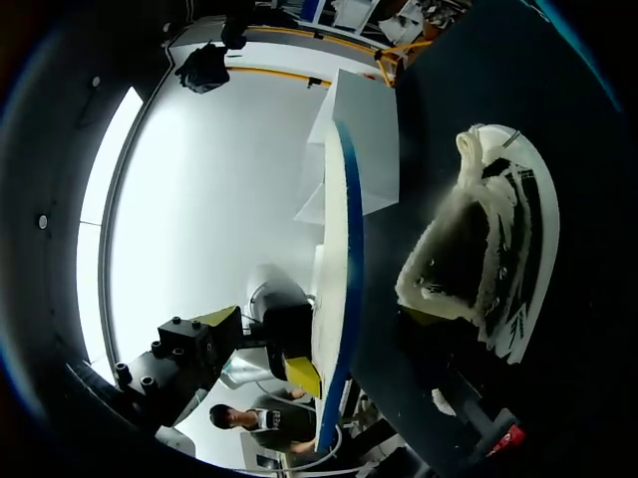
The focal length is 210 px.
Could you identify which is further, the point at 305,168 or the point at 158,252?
the point at 158,252

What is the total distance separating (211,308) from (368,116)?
155.7 cm

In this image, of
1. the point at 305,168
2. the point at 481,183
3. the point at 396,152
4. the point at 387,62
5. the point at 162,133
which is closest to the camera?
the point at 481,183

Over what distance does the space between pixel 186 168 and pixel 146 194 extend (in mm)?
445

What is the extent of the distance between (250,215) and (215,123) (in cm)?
88.3

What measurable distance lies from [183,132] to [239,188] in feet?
2.599

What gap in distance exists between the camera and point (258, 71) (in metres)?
1.011

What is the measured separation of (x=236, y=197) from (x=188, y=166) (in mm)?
516

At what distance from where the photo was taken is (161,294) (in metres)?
1.268

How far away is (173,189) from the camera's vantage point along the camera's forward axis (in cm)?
134.8

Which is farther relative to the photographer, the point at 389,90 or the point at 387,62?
the point at 387,62

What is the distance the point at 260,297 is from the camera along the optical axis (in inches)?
11.28

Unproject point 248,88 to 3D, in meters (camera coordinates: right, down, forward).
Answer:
(-0.664, -1.369, 1.501)

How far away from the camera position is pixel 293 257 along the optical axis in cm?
152.5

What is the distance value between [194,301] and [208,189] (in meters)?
0.855

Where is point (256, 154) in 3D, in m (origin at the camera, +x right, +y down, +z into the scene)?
(-0.499, -0.638, 1.501)

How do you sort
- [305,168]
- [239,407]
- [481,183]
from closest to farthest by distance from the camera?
[481,183], [305,168], [239,407]

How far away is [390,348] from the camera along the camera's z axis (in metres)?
0.294

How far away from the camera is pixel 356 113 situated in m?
0.344

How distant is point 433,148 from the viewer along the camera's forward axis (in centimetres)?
26.6

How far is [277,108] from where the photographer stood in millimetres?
1551

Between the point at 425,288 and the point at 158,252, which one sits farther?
the point at 158,252

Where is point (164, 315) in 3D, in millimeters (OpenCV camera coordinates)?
(-1239, 625, 1250)
